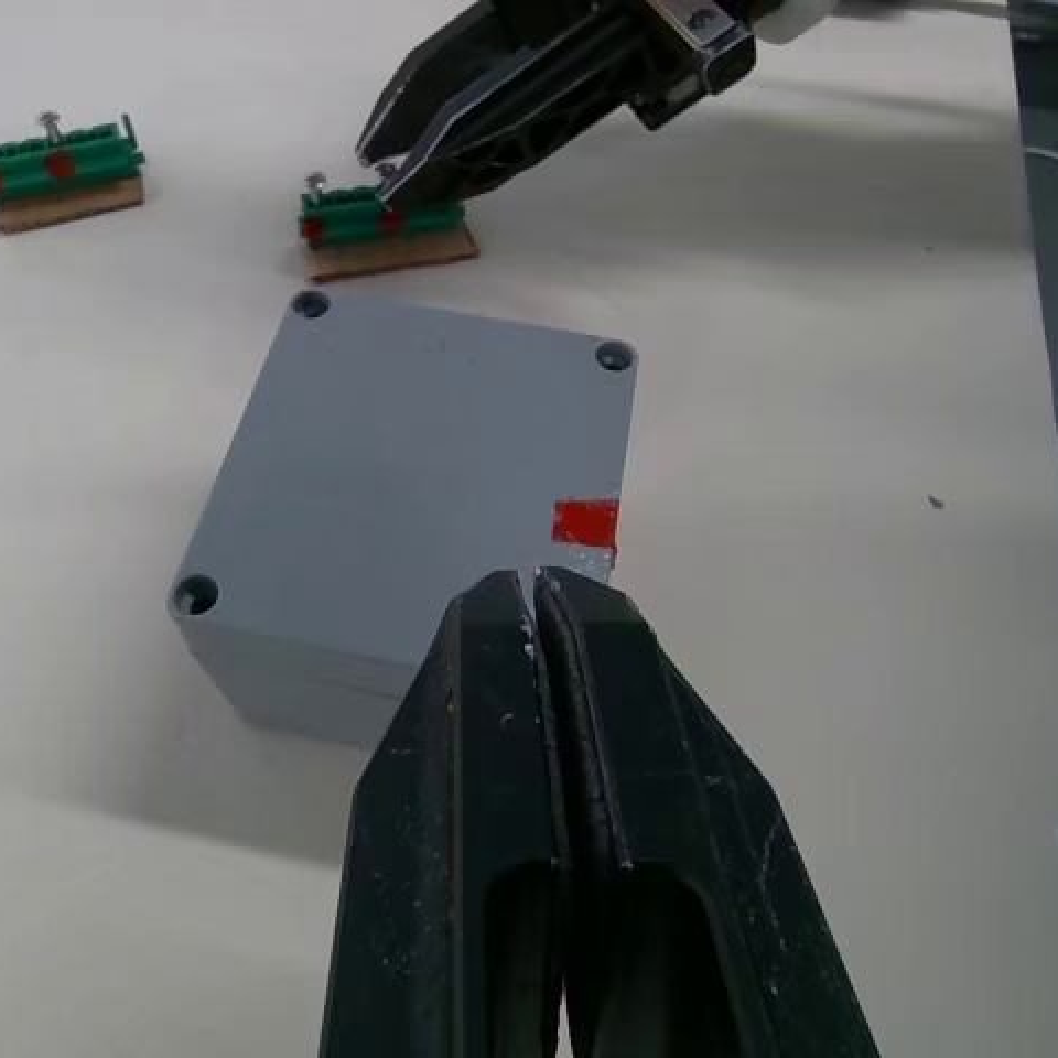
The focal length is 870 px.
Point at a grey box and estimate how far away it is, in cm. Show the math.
Location: (413, 441)
Endpoints: (213, 494), (608, 563)
Size in the image = √((608 − 213)² + (563 − 494)²) = 401 px
Physical size ≈ 6.7 cm
Distance = focal length × physical size / size in the image = 870 × 6.7 / 401 = 14.5 cm
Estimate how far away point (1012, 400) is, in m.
0.237
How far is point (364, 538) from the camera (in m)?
0.144
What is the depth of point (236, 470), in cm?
15.1
